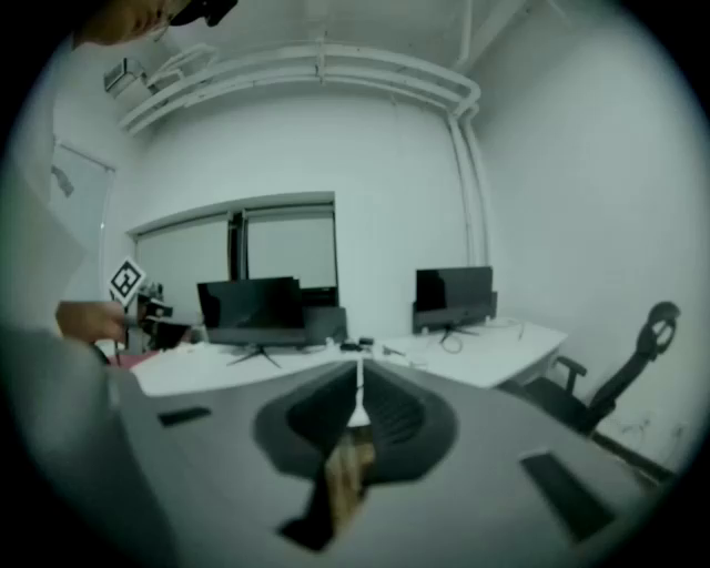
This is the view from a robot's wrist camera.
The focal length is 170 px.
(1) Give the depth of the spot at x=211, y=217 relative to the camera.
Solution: 1.077 m.
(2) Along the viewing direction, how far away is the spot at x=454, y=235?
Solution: 1.218 m.
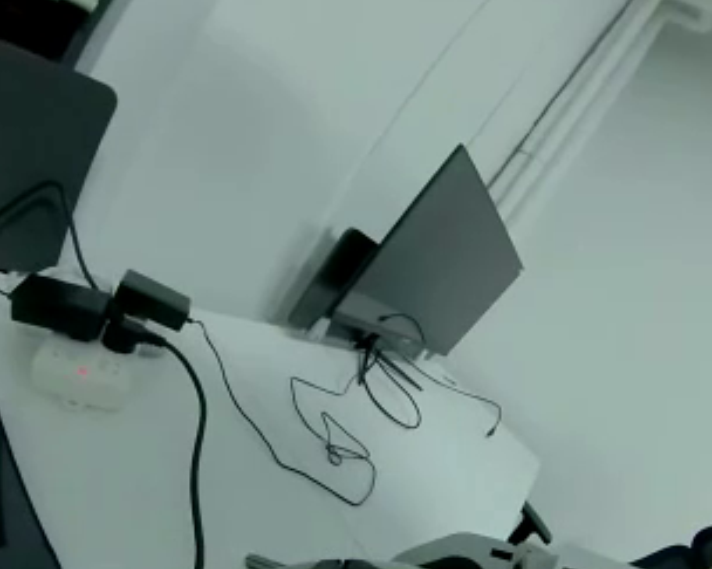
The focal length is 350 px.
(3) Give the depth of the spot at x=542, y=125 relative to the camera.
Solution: 1.178 m.
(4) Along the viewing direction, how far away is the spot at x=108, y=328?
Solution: 0.315 m.
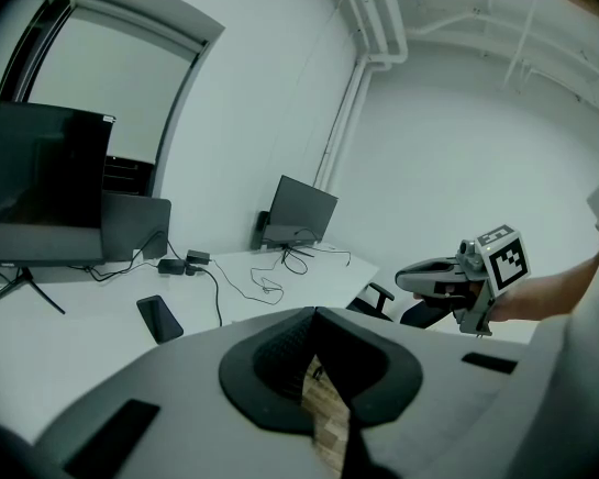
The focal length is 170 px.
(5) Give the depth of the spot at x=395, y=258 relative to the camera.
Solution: 1.330 m.
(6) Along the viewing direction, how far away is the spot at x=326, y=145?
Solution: 1.280 m.
